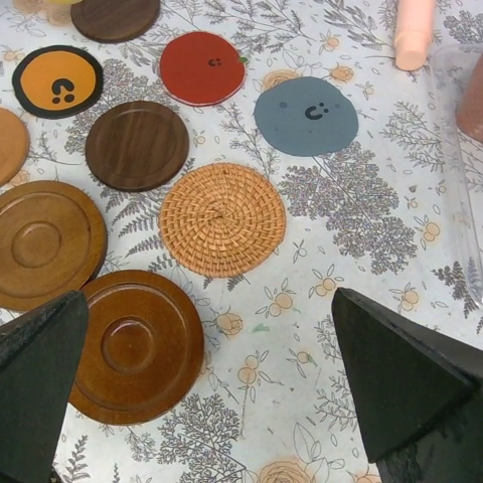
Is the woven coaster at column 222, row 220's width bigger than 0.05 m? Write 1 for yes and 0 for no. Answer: 1
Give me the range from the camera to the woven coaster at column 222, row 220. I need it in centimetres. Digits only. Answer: 34.5
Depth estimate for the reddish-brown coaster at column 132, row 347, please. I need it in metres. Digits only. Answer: 0.312
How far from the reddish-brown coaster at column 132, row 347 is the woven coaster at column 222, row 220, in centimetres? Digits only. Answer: 11.8
